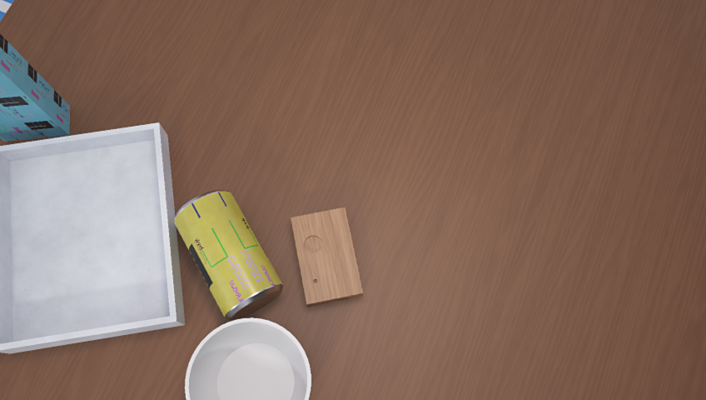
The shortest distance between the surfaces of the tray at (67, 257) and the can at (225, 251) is 0.7 centimetres.
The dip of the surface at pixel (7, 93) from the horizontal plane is 90°.
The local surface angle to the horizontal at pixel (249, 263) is 27°.
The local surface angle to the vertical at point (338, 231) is 90°.
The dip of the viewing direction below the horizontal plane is 74°.
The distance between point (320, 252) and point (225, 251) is 10.3 centimetres.
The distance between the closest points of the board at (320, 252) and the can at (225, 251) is 2.1 centimetres.
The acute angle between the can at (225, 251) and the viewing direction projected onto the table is 33°.
